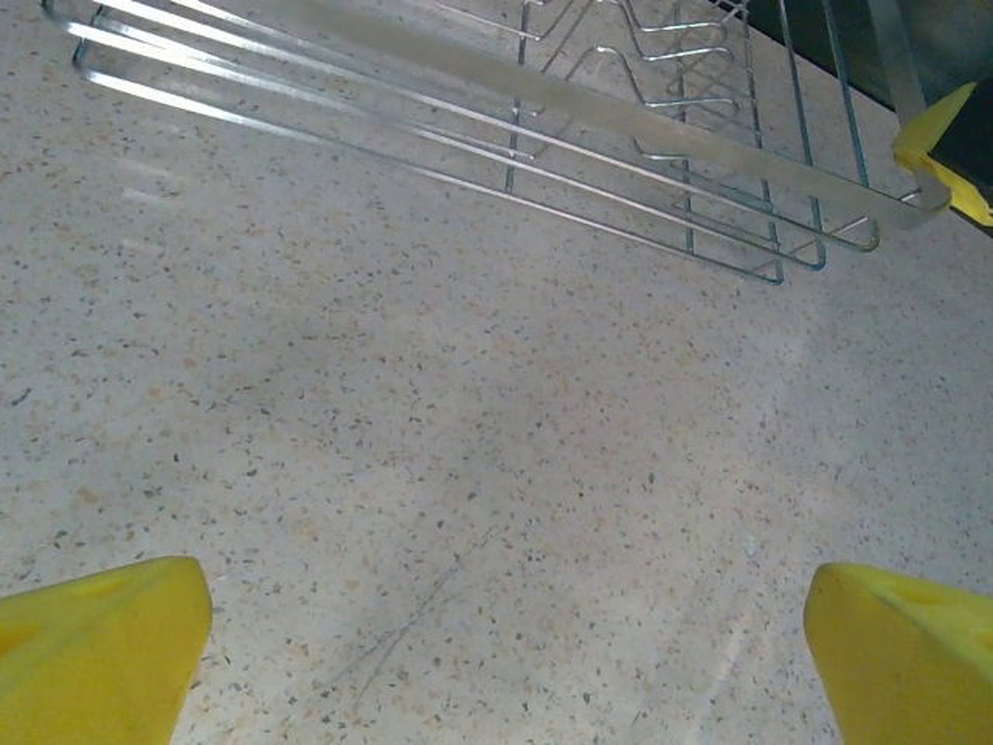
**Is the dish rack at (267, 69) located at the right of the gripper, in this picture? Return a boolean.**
false

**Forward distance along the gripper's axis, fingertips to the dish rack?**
28.0 centimeters

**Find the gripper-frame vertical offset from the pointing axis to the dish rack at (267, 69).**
7.1 centimeters up

